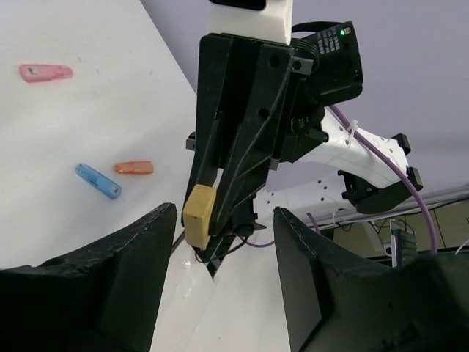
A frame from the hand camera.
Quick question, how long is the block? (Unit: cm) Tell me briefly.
Physically, the block is about 3.7 cm in length.
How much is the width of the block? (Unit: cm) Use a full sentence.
To fit around the block, the fingers should spread 1.6 cm.
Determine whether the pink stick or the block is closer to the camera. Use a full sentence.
Of the pink stick and the block, the one in front from the camera's view is the block.
